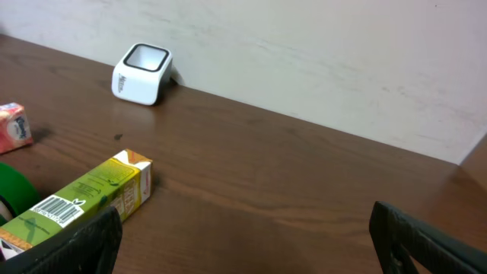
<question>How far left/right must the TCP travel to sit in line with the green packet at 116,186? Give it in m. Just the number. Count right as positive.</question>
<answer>-0.119</answer>
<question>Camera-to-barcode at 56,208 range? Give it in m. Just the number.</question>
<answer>0.196</answer>
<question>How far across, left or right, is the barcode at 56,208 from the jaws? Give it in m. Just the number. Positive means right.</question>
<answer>-0.148</answer>
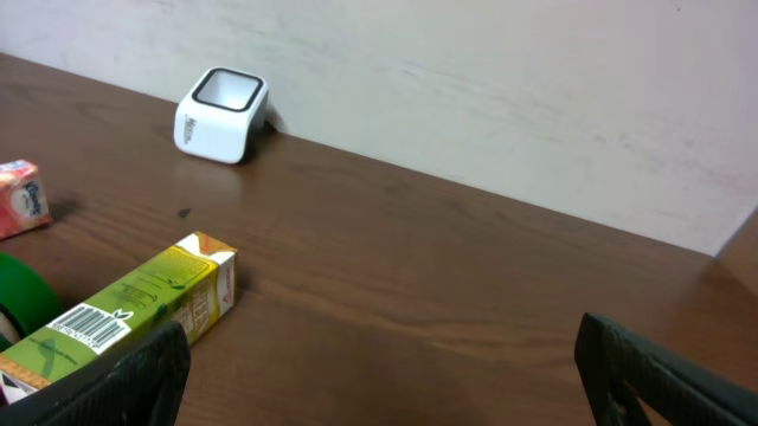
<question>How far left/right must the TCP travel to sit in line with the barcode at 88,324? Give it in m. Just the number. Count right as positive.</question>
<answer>-0.149</answer>
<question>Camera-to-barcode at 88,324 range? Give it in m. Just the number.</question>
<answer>0.197</answer>
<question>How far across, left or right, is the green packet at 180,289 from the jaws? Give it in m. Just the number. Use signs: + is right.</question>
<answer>-0.119</answer>
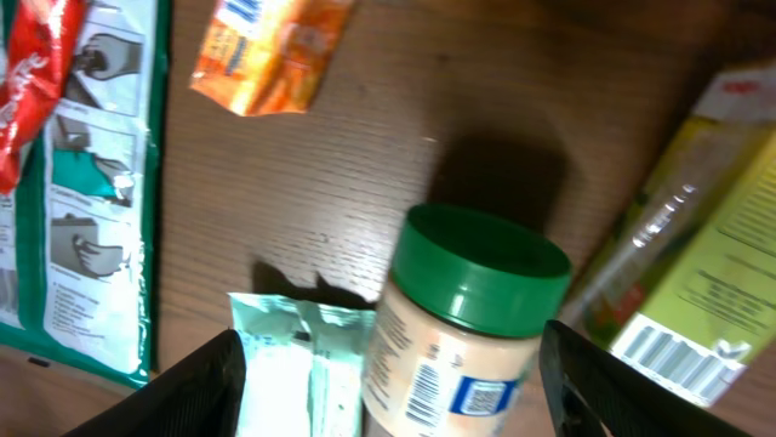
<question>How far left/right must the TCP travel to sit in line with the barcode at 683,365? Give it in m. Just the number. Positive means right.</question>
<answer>+0.099</answer>
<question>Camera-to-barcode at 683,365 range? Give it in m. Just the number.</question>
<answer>0.128</answer>
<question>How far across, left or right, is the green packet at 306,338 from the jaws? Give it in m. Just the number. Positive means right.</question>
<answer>-0.040</answer>
